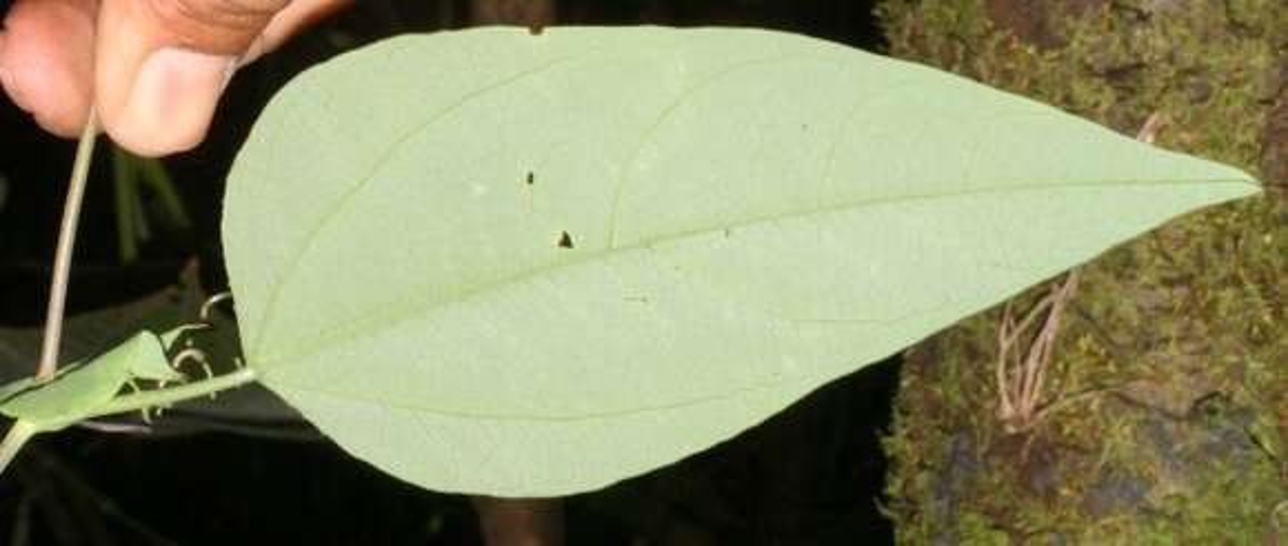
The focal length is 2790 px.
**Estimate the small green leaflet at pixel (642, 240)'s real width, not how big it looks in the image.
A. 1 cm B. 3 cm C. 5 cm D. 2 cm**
C

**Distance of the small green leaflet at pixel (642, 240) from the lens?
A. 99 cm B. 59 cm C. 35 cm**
C

